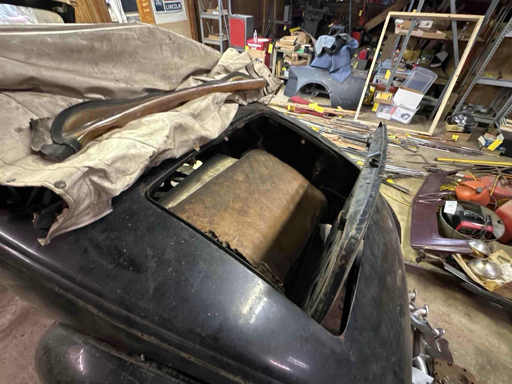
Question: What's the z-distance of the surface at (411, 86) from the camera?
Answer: 3.7 metres

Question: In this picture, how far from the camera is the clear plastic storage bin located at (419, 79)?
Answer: 3.6 metres

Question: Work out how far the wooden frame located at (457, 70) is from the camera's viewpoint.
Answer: 3.3 metres

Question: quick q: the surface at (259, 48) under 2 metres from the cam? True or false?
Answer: false

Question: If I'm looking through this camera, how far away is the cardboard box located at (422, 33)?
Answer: 3.4 metres

